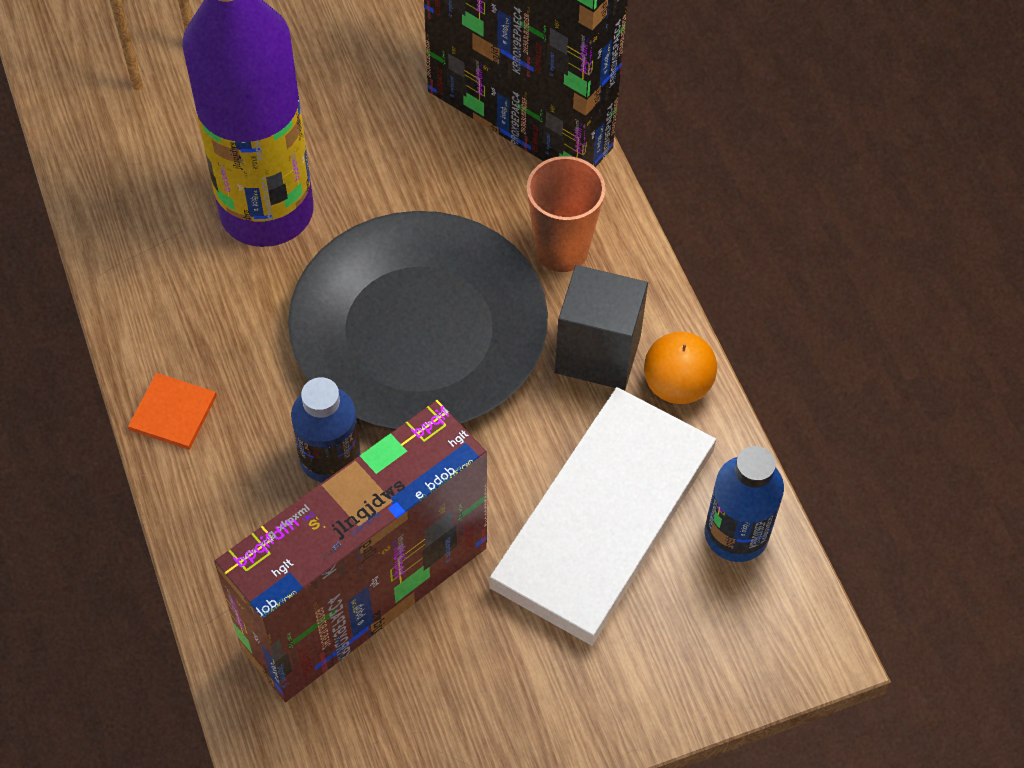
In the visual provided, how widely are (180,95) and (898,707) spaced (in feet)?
3.882

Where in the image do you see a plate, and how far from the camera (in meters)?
(419, 316), 1.616 meters

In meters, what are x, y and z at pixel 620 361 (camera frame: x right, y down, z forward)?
(0.093, -0.019, 1.545)

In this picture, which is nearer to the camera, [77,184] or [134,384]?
[134,384]

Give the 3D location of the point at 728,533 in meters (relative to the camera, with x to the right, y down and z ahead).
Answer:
(0.175, 0.121, 1.464)

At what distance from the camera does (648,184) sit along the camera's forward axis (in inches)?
105.54

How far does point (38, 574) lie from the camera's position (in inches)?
92.58

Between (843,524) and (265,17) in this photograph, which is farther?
(843,524)

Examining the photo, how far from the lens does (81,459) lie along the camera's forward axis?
2.437 metres

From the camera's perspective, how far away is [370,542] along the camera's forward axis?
4.351ft

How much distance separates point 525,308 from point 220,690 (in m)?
0.429

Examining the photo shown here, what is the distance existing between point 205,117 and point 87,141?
24.8cm

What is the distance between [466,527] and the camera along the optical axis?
1.439 meters

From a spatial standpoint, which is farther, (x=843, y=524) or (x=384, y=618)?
(x=843, y=524)

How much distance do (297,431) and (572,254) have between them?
31.1cm

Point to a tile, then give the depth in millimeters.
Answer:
[172,411], 1560 millimeters

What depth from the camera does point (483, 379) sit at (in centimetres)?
157.7

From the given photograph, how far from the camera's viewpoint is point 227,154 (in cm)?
154.2

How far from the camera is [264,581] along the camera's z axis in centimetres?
130.1
